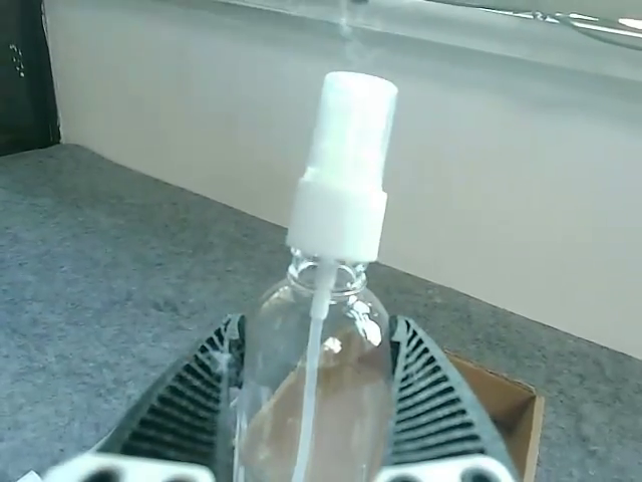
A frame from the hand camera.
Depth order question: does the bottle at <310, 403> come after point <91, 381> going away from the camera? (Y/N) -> N
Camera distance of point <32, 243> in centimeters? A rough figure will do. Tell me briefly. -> The camera is 45 centimetres from point <32, 243>.
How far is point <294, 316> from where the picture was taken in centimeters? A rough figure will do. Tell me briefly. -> Roughly 11 centimetres from the viewpoint.
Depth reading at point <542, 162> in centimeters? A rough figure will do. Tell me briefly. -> Point <542, 162> sits about 41 centimetres away.
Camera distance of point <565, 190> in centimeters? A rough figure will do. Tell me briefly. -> 41 centimetres or so.
